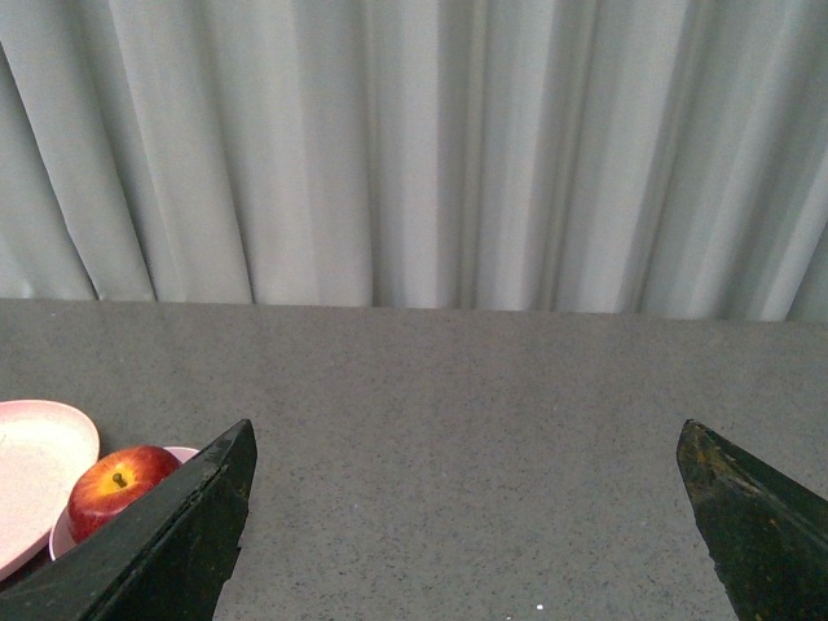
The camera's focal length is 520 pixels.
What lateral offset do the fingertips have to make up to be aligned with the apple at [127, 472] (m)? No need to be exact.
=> Close to 0.21 meters to the left.
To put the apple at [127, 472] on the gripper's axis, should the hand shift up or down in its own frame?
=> It's down.
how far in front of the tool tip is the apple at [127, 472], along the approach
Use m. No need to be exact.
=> About 0.17 meters along the axis.
